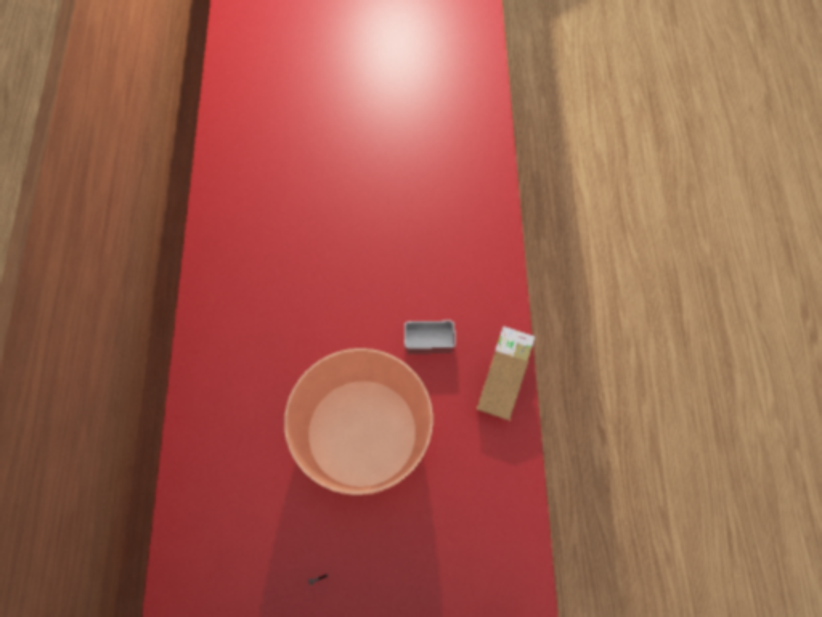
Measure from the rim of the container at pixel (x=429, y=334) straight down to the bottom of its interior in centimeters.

Around 3.0 centimeters.

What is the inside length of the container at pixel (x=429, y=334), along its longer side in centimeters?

Around 7.9 centimeters.

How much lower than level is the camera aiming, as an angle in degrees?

Around 67 deg.

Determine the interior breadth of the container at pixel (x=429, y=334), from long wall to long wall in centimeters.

Around 4.3 centimeters.

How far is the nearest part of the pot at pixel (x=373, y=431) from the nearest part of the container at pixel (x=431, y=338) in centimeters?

Around 5.0 centimeters.

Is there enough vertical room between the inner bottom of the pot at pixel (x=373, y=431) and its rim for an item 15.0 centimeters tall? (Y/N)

N.

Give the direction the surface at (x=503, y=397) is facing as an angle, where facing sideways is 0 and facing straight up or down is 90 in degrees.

Around 73 deg.

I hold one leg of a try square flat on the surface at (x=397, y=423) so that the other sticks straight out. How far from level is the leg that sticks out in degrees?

Around 90 deg.

